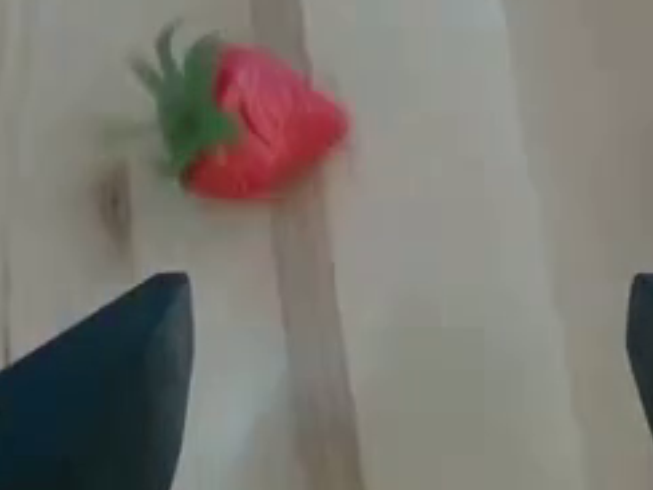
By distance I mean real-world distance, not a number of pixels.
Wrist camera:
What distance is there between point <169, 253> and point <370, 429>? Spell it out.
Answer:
Six centimetres
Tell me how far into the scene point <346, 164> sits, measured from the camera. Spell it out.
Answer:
Nineteen centimetres
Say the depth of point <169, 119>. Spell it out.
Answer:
Eighteen centimetres
